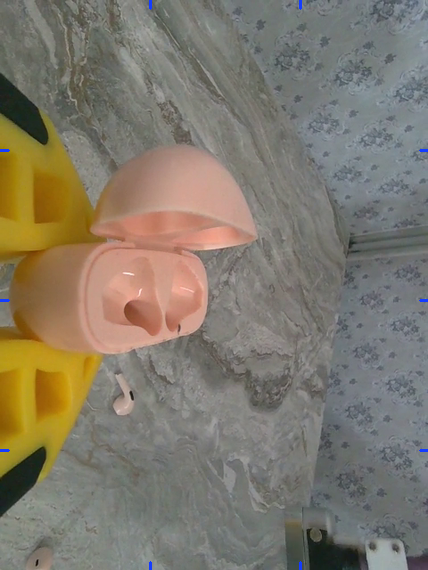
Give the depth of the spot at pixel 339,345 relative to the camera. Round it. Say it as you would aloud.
seventy-one centimetres
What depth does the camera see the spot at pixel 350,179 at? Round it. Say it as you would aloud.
sixty-four centimetres
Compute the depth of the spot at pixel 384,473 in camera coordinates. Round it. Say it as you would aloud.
fifty-six centimetres
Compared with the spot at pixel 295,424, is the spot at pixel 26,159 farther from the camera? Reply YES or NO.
NO
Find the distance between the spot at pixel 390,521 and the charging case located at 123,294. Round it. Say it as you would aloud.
sixty-five centimetres
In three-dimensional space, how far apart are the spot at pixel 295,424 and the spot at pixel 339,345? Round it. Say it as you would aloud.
twenty-six centimetres
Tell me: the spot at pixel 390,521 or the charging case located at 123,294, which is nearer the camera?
the charging case located at 123,294
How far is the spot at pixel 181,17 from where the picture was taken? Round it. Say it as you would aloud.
thirty-six centimetres
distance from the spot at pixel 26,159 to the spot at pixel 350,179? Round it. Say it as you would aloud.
sixty-eight centimetres
